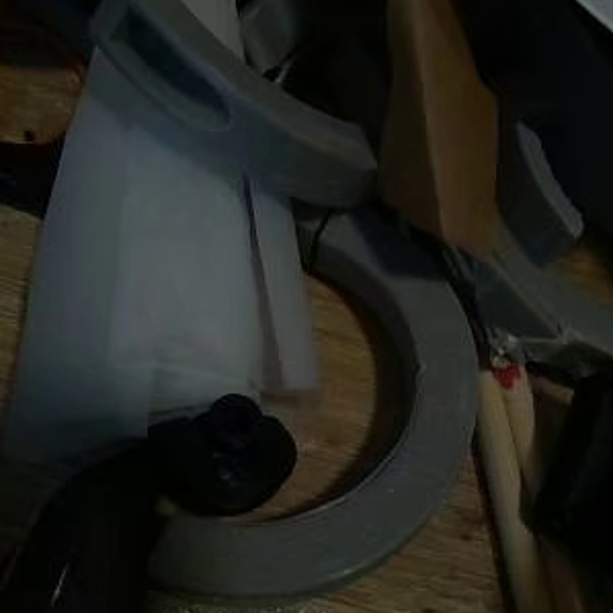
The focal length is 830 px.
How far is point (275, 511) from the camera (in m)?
0.112
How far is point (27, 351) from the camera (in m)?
0.104
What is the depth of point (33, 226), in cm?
12.2
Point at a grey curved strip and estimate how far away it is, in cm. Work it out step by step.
Pixel: (228, 115)
Opposite edges: (98, 11), (355, 201)
Apparent size = √((355 − 98)² + (201 − 11)²) = 320 px
Real size ≈ 4.5 cm
Distance = focal length × real size ÷ apparent size = 830 × 4.5 ÷ 320 = 11.7 cm
